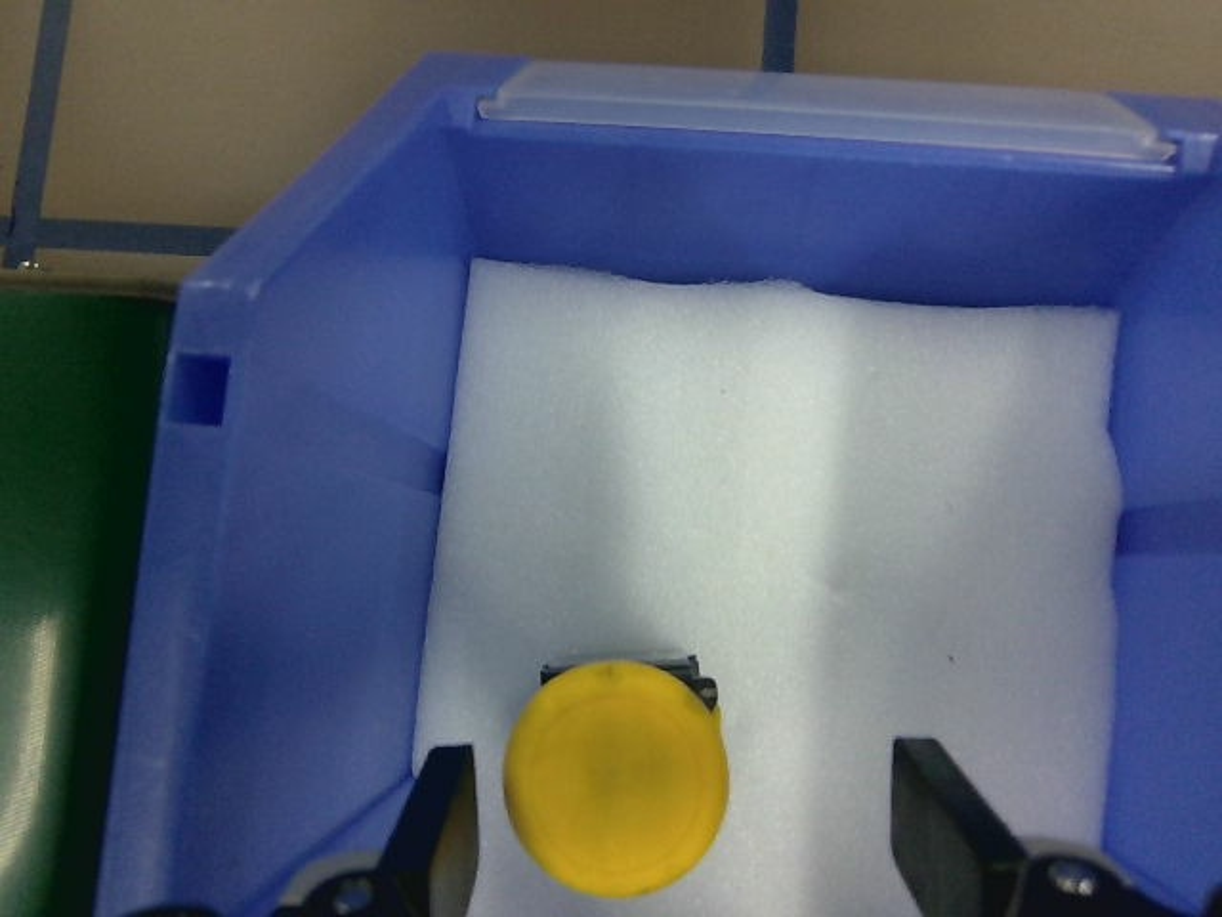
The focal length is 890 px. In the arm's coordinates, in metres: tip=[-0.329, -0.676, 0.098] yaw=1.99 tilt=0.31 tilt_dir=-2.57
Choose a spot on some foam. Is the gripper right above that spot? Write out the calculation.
Foam: pixel (850, 501)
Spot straight below the gripper: (680, 778)
Offset right in the picture ≈ 0.046 m
Offset up in the picture ≈ 0.057 m
Picture right, in the arm's axes = (cos(yaw), sin(yaw)) = (cos(1.99), sin(1.99)) = (-0.407, 0.913)
Picture up, in the arm's axes = (-sin(yaw), cos(yaw)) = (-0.913, -0.407)
Move = offset right · picture right + offset up · picture up = 0.046 · (-0.407, 0.913) + 0.057 · (-0.913, -0.407) = (-0.071, 0.019) m
Goal = tip + move = (-0.329, -0.676) + (-0.071, 0.019) = (-0.400, -0.657) m
Length of the move = √((-0.071)² + 0.019²) = 0.073 m
Lined up (within 0.02 m)? 0.073 ≥ 0.02, so no
